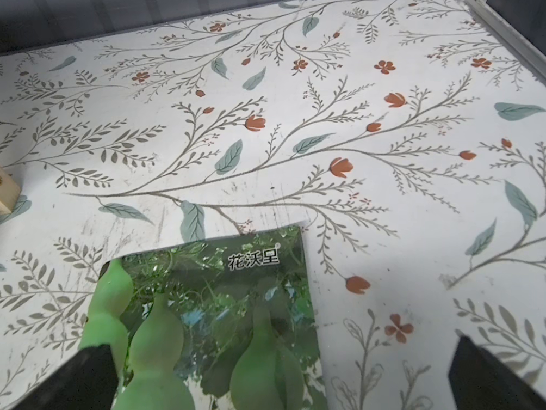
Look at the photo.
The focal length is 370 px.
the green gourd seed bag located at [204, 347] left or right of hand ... left
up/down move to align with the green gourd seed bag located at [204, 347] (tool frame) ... down 6.7 cm
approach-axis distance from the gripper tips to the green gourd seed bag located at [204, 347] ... 5.7 cm
